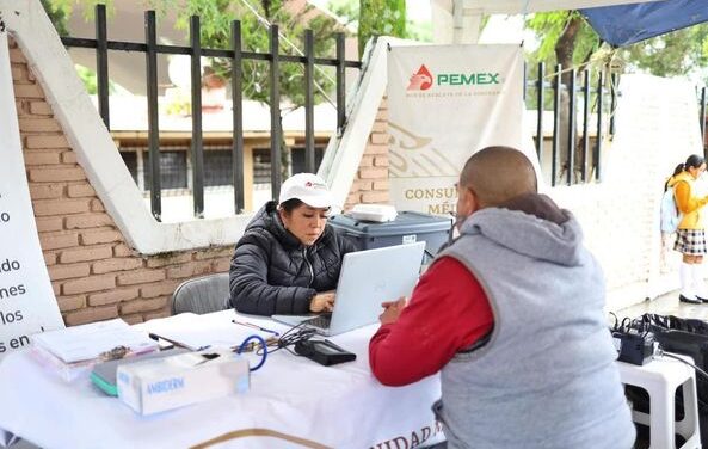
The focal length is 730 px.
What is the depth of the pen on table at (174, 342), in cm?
241.3
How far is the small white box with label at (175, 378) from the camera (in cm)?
183.3
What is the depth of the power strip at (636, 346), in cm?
281.1
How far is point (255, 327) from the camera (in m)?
2.67
